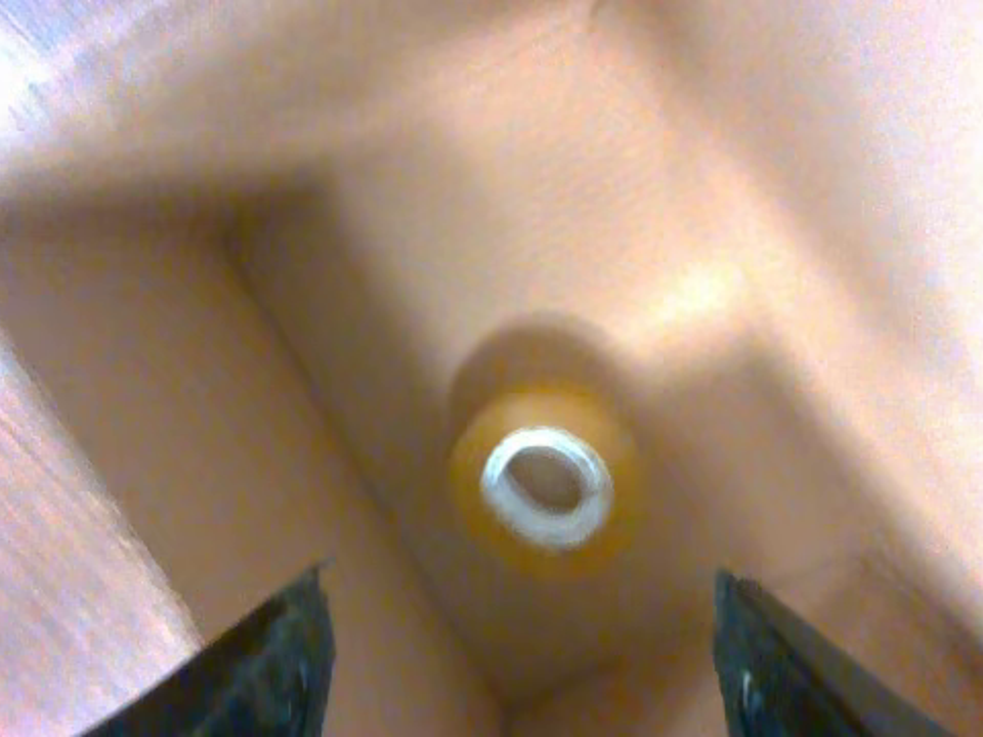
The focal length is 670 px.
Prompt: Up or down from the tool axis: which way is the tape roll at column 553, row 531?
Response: Down.

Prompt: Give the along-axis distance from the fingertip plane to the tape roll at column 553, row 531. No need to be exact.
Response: 0.09 m.

